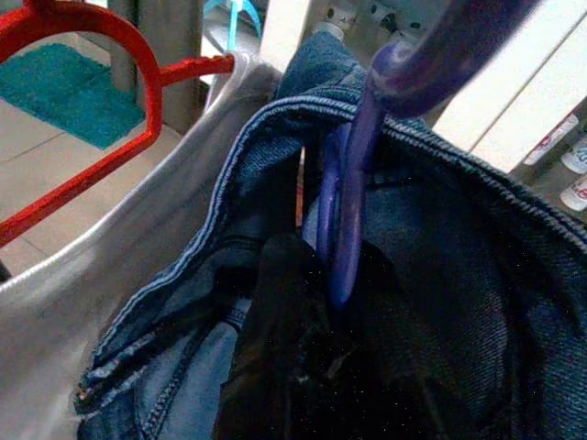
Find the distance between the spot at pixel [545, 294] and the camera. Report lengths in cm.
about 7.6cm
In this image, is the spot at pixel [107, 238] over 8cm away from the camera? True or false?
true
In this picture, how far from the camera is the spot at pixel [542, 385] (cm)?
about 7.9cm
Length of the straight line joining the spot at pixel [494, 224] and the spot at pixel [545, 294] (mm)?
about 17mm
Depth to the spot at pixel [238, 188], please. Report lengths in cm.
about 11.3cm
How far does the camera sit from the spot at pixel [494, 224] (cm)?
about 8.0cm
